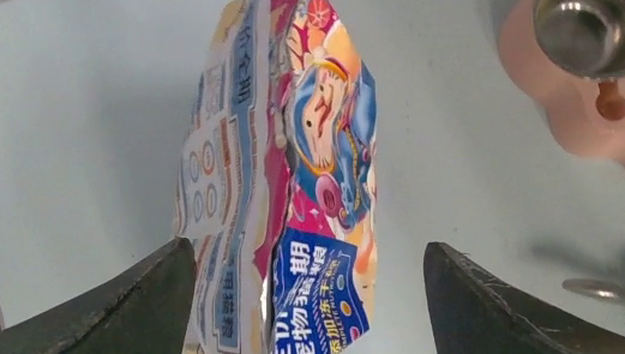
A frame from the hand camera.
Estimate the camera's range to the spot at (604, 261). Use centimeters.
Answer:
54cm
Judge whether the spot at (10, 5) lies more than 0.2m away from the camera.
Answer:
yes
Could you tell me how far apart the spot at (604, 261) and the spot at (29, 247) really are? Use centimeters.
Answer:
61cm
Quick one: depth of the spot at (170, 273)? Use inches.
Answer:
5in
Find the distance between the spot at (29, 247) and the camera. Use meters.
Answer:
0.54m
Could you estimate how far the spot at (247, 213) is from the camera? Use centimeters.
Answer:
29cm
